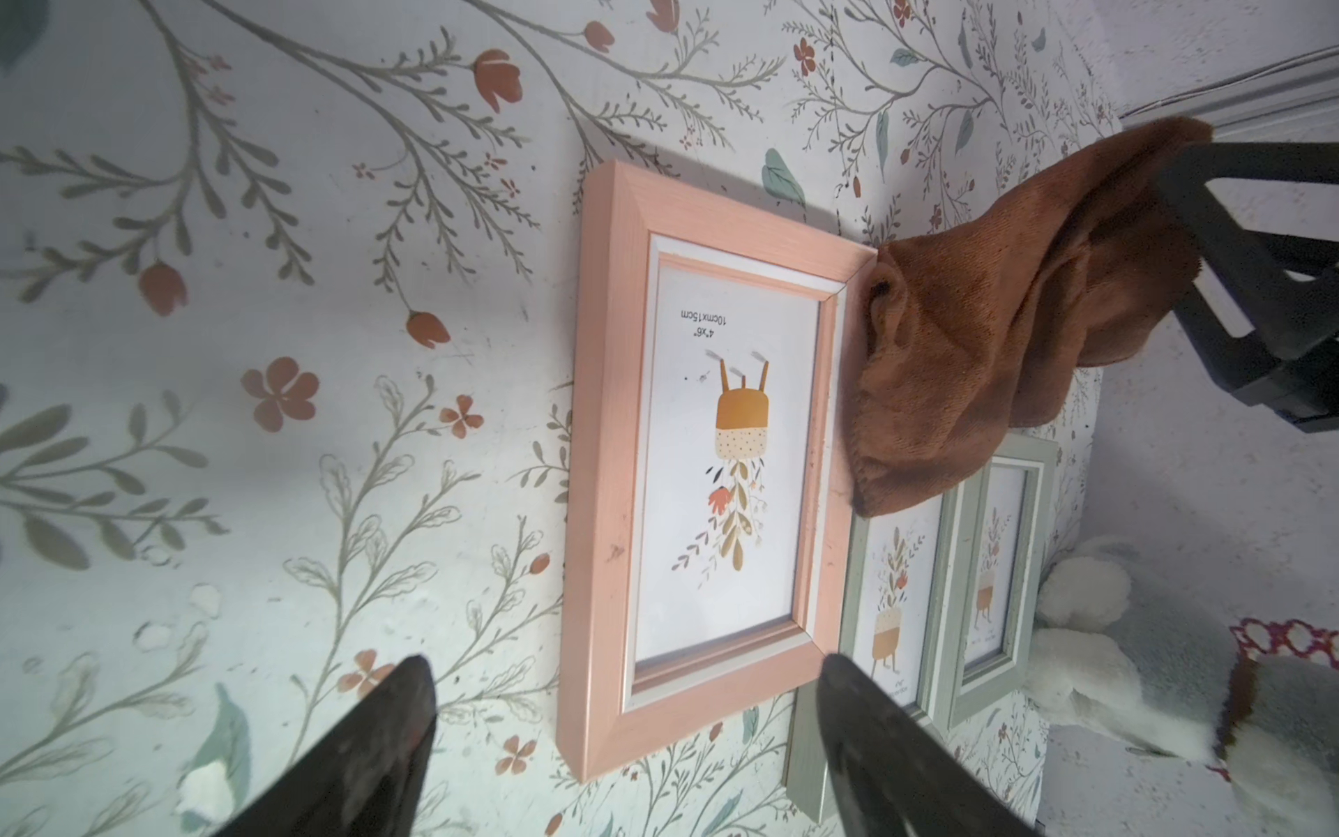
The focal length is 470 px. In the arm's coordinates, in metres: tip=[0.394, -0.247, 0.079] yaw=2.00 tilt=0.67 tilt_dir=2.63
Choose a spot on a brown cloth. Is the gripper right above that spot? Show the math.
Brown cloth: at (1043, 289)
Going straight down, the gripper lands at: (519, 558)
Gap right in the picture ≈ 0.245 m
Gap up in the picture ≈ 0.093 m
Picture right, in the arm's axes = (cos(yaw), sin(yaw)) = (cos(2.00), sin(2.00)) = (-0.416, 0.909)
Picture up, in the arm's axes = (-sin(yaw), cos(yaw)) = (-0.909, -0.416)
Move = gap right * picture right + gap up * picture up = 0.245 * (-0.416, 0.909) + 0.093 * (-0.909, -0.416) = (-0.186, 0.184) m
New position = tip + move = (0.394, -0.247) + (-0.186, 0.184) = (0.208, -0.063) m
Distance to move = sqrt((-0.186)^2 + 0.184^2) = 0.262 m
Lined up (within 0.02 m)? 0.262 >= 0.02, so no
